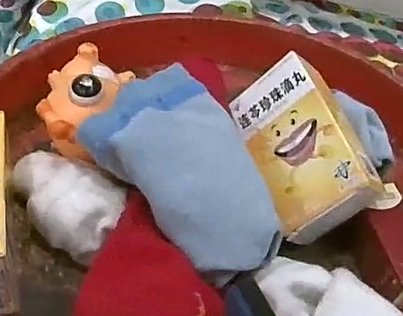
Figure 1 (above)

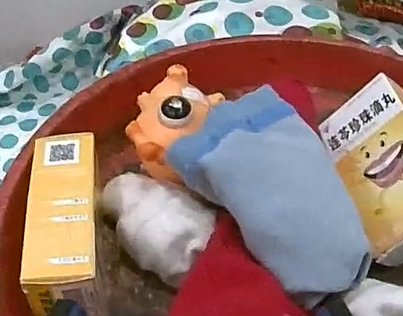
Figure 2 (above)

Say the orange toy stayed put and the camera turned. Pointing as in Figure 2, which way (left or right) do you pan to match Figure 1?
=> Right.
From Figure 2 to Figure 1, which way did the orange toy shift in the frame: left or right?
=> Left.
